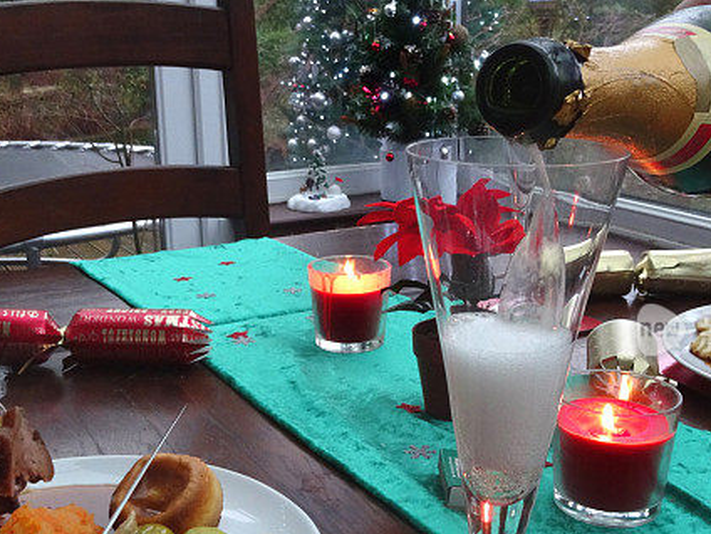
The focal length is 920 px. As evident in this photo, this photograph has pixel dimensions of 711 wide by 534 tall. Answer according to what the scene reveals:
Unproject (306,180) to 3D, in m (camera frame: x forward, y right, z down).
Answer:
(3.09, -0.17, -0.28)

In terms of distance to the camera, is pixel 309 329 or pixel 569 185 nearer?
pixel 569 185

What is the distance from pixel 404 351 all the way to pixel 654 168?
451 mm

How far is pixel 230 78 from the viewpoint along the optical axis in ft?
5.59

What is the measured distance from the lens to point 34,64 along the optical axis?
60.8 inches

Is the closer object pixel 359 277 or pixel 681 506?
pixel 681 506

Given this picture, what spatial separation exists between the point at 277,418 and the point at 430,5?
7.01ft

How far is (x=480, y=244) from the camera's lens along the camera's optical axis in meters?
0.51

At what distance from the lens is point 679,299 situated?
3.98 feet

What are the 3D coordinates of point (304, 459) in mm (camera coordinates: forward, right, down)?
(811, -46, 171)

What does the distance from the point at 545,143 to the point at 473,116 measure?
2.36m

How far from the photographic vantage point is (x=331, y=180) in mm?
3186

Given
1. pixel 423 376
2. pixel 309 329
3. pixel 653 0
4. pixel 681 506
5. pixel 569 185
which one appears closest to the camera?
pixel 569 185

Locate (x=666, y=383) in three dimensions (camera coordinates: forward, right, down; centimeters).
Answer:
(76, 25, 10)

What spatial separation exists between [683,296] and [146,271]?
77cm

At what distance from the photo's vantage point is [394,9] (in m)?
2.76

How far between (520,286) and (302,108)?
8.72ft

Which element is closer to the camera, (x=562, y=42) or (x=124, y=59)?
(x=562, y=42)

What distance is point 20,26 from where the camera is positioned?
1515 mm

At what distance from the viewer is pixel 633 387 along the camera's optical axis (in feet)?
2.52

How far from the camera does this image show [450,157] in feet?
1.82

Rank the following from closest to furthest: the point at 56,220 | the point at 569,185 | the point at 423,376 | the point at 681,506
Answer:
the point at 569,185
the point at 681,506
the point at 423,376
the point at 56,220

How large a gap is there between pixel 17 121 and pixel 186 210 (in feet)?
3.52
